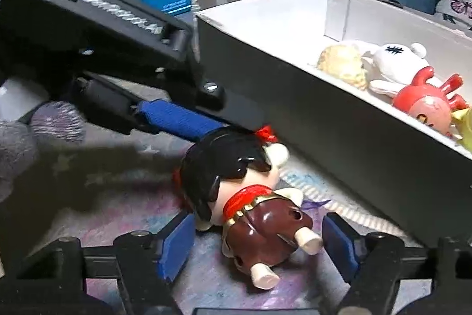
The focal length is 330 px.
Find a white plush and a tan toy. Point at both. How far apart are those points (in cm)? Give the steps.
White plush: at (395, 62), depth ≈ 26.8 cm
Tan toy: at (342, 62), depth ≈ 27.0 cm
Difference across the image ≈ 4.9 cm
Depth difference = 27.0 − 26.8 = 0.2 cm
Distance = √(difference across the image² + depth difference²) = √(4.9² + 0.2²) = 4.9 cm
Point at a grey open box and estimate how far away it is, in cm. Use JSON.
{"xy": [369, 151], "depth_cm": 18.6}
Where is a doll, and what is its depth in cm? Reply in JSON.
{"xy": [244, 186], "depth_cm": 16.4}
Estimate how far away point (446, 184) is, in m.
0.15
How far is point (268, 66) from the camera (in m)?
0.23
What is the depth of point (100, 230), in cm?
19.2
